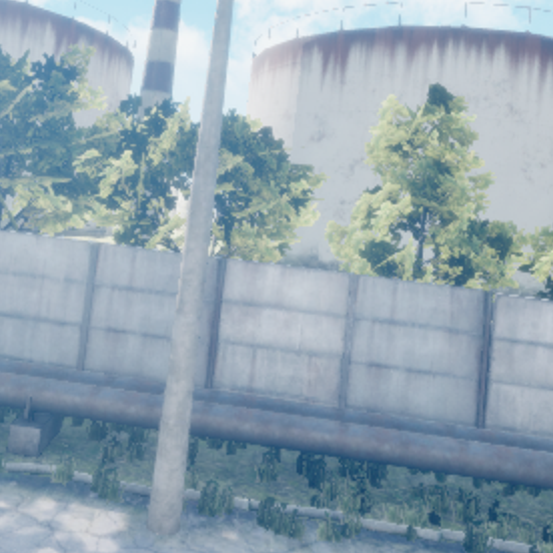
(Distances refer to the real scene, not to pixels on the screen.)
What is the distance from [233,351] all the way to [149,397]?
326cm

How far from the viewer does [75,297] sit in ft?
47.0

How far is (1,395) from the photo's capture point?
11.5m

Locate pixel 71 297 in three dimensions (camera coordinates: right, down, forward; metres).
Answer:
(-4.69, 0.45, 14.31)

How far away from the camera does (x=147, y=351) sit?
14.6 metres

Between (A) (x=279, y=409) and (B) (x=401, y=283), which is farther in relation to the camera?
(B) (x=401, y=283)

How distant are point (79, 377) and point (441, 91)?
11302 millimetres

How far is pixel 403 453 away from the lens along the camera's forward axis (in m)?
12.1

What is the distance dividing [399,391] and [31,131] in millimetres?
10683

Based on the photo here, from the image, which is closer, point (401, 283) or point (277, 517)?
point (277, 517)

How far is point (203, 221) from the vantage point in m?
9.56

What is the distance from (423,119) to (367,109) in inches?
2546

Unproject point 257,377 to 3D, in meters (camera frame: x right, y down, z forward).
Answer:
(-0.53, 2.12, 14.87)

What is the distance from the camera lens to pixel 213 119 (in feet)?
31.1

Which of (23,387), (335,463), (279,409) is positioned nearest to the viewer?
(23,387)

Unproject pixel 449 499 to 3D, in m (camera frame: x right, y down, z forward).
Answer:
(3.01, 3.91, 13.31)

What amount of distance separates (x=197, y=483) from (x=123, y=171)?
8.27 m

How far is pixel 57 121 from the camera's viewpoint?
598 inches

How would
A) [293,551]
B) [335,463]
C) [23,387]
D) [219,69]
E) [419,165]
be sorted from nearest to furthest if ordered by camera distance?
[219,69], [293,551], [23,387], [335,463], [419,165]

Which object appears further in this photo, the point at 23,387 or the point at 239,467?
the point at 239,467

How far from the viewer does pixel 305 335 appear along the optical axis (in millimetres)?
14861

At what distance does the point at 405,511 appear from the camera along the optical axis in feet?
38.0

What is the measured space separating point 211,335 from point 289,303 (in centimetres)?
187
